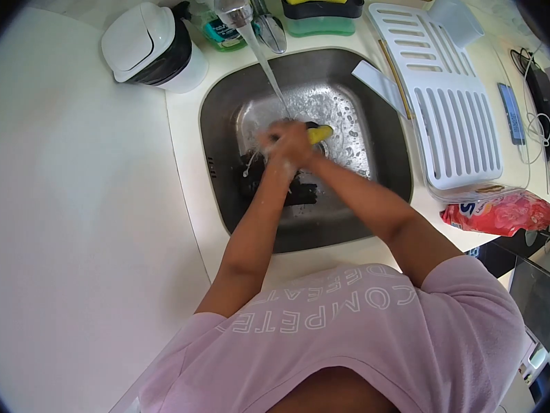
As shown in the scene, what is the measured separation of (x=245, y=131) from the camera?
0.544 metres

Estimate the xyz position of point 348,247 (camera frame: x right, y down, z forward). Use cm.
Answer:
(14.5, 8.0, 39.6)

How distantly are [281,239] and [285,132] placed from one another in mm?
330

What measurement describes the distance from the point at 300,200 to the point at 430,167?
0.348m

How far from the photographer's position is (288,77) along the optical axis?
0.505 meters

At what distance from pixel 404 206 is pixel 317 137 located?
0.825 feet

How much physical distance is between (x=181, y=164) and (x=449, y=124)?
1.732 feet

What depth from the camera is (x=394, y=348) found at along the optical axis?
0.365 ft

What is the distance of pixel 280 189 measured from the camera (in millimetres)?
380

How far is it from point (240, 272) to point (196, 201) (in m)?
0.180

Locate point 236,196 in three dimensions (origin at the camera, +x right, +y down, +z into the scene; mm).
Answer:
(-93, -24, 511)

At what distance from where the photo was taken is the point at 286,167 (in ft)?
1.261

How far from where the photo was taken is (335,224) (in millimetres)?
547

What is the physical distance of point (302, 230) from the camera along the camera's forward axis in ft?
1.887

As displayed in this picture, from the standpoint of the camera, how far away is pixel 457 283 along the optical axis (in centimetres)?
13.1

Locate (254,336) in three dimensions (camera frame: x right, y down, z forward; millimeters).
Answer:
(-20, 124, 176)

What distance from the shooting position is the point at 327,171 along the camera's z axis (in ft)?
1.162

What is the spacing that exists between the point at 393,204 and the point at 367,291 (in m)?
0.174
